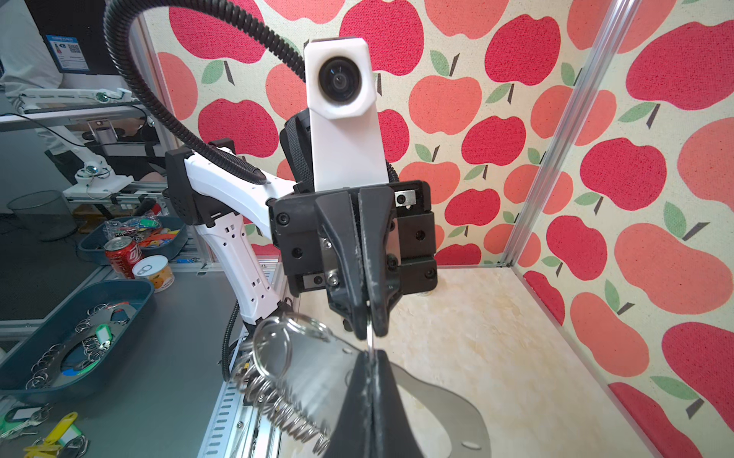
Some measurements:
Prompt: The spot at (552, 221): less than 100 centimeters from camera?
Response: yep

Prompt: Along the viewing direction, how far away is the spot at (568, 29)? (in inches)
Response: 23.7 inches

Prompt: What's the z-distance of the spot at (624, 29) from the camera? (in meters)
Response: 0.587 meters

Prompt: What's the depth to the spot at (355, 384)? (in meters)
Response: 0.077 meters

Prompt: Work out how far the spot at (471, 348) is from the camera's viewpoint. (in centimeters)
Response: 63.9 centimeters

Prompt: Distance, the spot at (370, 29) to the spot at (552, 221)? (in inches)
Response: 28.0 inches

